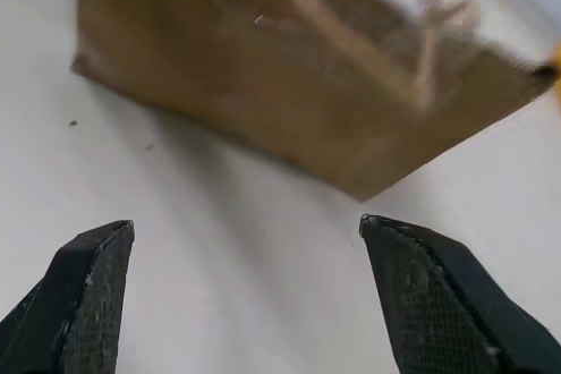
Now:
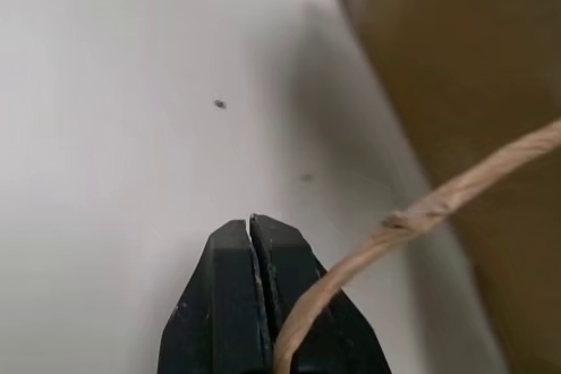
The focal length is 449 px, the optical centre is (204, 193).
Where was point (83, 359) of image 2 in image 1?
[26, 286]
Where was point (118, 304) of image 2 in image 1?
[38, 251]
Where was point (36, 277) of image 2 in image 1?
out of view
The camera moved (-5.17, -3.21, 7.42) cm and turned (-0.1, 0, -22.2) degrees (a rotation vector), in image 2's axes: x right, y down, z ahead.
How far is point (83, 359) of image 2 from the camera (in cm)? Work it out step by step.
Same point in image 1: (26, 286)
Lens distortion: small
With the camera's turn undone = (26, 286) rotated by (0.1, 0, 22.2) degrees = (4, 211)
Shift in y = 211 - 359 = -148 px
Pixels from centre = 211 - 193 = 18 px
Depth = (focal length * move down - pixels from centre * move ahead) / shift = (449 * (-3.21) - 18 * 7.42) / (-148) = (-1441.29 - 133.56) / (-148) = -1574.85 / (-148) = 10.6 cm
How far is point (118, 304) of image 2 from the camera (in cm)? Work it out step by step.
Same point in image 1: (38, 251)
Lens distortion: small
With the camera's turn undone = (38, 251) rotated by (0.1, 0, 22.2) degrees = (29, 183)
Shift in y = 183 - 304 = -121 px
Pixels from centre = 183 - 193 = -10 px
Depth = (focal length * move down - pixels from centre * move ahead) / shift = (449 * (-3.21) - (-10) * 7.42) / (-121) = (-1441.29 - (-74.2)) / (-121) = -1367.09 / (-121) = 11.3 cm
